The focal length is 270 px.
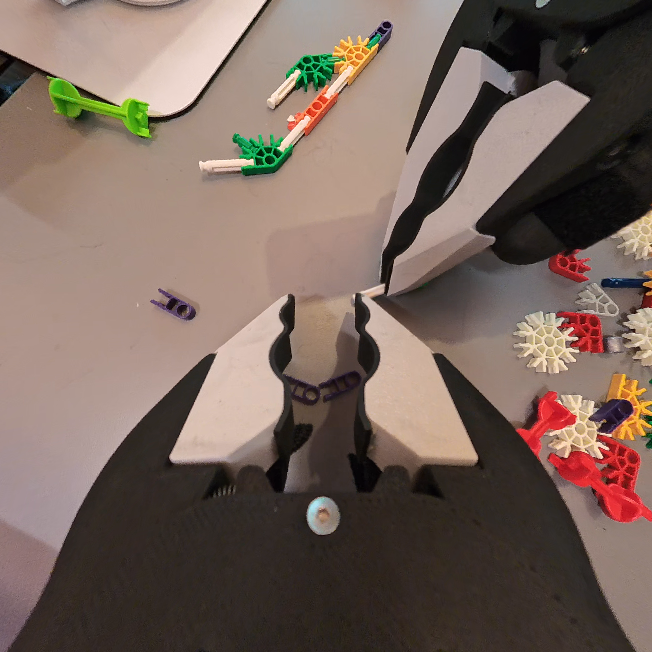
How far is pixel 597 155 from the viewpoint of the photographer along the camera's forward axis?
71 millimetres

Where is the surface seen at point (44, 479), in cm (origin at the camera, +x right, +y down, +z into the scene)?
(-14.4, 7.9, 14.0)

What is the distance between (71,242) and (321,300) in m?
0.154

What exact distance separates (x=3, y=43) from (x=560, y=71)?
0.319 metres

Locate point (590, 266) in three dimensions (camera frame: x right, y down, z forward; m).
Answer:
(0.178, -0.040, 0.184)

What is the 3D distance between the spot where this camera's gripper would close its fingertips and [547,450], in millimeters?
157

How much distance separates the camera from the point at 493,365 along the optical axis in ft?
0.551

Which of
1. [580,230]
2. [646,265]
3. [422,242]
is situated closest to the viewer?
[580,230]

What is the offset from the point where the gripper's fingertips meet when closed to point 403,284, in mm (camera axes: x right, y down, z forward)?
(40, -7, -8)

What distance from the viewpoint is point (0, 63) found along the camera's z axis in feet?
0.596

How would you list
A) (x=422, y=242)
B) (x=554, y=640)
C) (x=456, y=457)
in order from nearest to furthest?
(x=554, y=640), (x=456, y=457), (x=422, y=242)

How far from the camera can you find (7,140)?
0.565ft

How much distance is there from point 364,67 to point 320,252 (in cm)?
15.0

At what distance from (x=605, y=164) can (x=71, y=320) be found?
0.786 ft

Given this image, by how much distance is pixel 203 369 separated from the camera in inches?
3.41

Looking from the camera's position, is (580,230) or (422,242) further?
(422,242)

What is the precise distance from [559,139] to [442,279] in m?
0.102

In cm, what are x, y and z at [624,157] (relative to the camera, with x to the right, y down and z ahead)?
(8.0, -4.5, 7.3)

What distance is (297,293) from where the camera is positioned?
0.168 m

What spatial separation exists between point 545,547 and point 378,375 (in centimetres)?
4.9

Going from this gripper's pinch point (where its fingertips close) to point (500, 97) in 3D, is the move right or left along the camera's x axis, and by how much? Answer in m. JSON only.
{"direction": "right", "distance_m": 0.064}

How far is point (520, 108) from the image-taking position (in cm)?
8.7

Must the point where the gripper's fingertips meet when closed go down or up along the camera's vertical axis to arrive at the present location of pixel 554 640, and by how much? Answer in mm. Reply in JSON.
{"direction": "down", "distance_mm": 58}

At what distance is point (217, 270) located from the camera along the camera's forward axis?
167 mm

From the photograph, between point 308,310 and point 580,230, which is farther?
point 308,310

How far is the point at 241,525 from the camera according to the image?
0.048 metres

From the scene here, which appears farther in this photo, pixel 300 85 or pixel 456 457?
pixel 300 85
